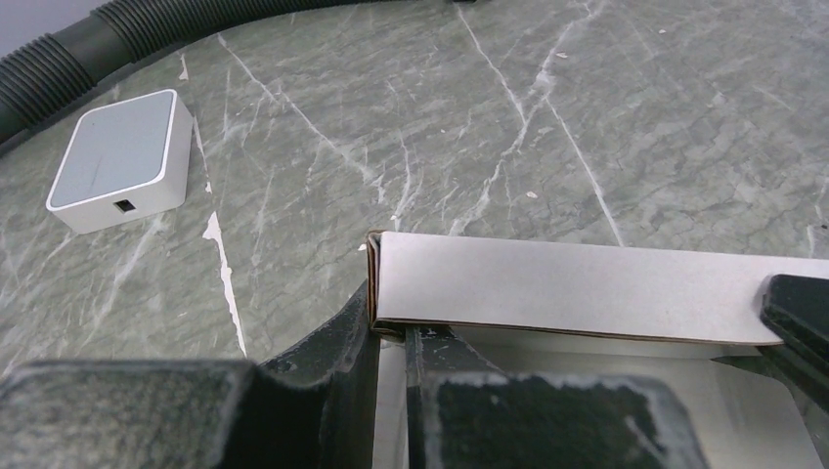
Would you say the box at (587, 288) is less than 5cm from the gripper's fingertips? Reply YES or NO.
NO
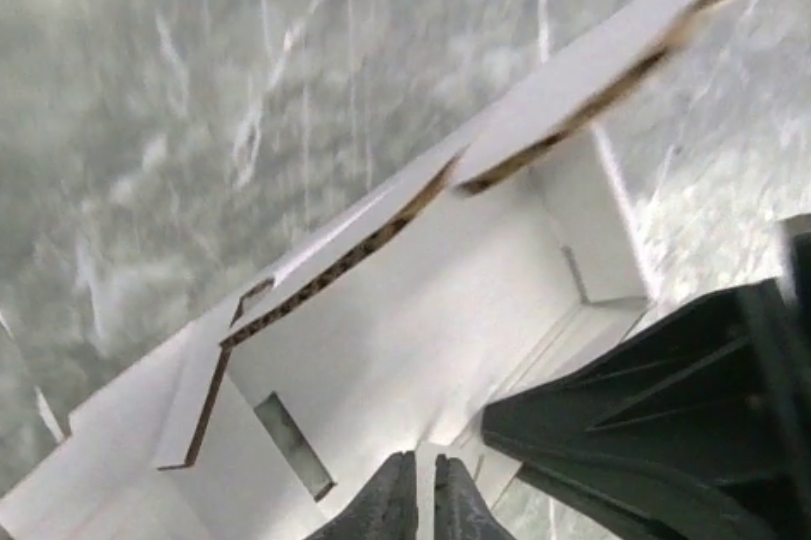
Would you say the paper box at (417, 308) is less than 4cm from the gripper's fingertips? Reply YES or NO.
NO
